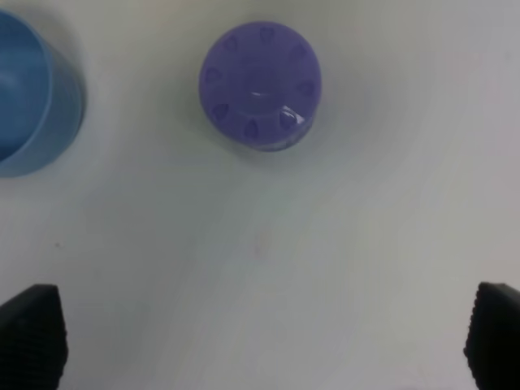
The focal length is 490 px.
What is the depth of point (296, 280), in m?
0.31
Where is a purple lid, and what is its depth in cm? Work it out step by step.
Pixel: (261, 77)
Edges: (238, 141), (284, 26)
Apparent span = √((284 - 238)² + (141 - 26)²) = 124 px
Physical span ≈ 7.3 cm
Distance = focal length × physical span / apparent span = 490 × 7.3 / 124 = 28.8 cm
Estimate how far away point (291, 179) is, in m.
0.33
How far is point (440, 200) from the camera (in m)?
0.31
